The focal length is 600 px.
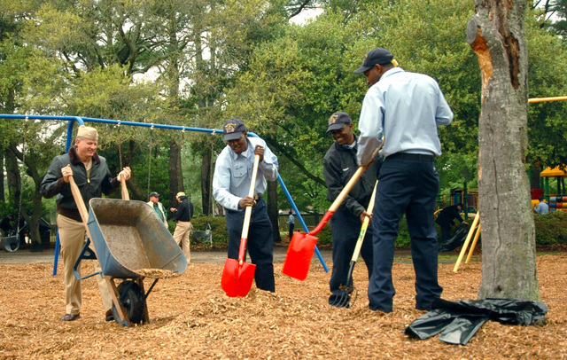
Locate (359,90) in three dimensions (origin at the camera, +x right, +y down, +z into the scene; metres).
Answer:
(2.21, -2.60, 17.67)

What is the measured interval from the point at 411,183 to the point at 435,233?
1.83 ft

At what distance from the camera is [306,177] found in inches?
1350

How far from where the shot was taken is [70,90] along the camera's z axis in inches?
688

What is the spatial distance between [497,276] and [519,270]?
0.16m

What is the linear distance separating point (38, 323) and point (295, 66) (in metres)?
14.1

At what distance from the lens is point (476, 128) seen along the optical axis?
15.5 m

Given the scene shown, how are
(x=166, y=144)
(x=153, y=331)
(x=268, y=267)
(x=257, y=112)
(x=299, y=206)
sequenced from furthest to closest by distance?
(x=299, y=206)
(x=166, y=144)
(x=257, y=112)
(x=268, y=267)
(x=153, y=331)

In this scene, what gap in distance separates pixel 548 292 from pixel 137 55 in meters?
17.4

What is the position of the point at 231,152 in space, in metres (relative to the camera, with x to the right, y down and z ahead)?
(-0.46, -0.24, 5.41)

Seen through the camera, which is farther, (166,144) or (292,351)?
(166,144)

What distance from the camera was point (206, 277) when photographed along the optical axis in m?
10.2

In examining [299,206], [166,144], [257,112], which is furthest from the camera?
[299,206]

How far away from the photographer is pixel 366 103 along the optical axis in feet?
14.0

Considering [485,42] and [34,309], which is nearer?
[485,42]

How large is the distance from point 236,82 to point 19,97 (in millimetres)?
6535

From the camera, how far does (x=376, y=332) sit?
3.60m

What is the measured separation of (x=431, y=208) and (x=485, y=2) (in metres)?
1.59

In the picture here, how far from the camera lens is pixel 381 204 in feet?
13.9

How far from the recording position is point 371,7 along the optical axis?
2066cm

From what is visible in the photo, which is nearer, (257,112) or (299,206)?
(257,112)

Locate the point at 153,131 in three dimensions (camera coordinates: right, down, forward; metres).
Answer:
(-3.83, -1.43, 17.84)

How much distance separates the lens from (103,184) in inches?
233
